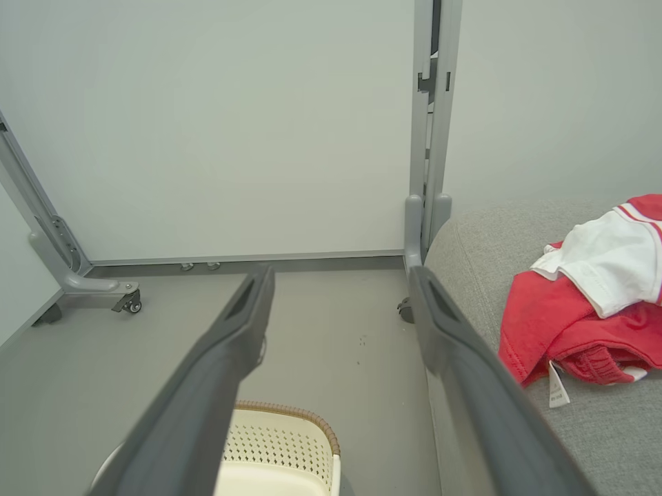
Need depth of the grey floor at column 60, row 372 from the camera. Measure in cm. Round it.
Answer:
77 cm
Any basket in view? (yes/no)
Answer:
yes
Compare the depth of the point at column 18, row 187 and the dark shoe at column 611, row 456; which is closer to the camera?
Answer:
not in view
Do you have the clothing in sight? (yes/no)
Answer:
yes
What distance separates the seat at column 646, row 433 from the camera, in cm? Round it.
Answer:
23 cm
